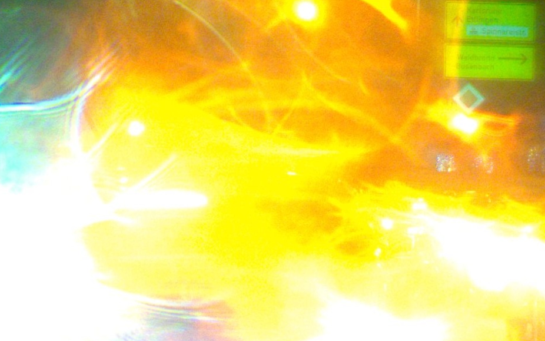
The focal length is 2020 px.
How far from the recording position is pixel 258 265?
614 centimetres

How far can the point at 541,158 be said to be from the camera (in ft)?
152

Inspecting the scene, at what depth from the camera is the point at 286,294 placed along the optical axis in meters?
6.12

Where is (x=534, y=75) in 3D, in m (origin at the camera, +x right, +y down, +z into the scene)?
(6.53, -2.37, 50.25)

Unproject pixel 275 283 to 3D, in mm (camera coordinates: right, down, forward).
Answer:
(10, 342, 6143)

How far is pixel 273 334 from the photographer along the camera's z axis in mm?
6122

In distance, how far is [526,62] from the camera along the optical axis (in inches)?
1977

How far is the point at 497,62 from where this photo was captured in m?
50.2

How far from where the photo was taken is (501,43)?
165 ft

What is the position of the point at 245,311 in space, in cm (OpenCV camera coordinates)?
(-8, 43, 611)

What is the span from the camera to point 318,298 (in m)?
6.16

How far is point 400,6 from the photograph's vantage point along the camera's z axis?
5039 centimetres
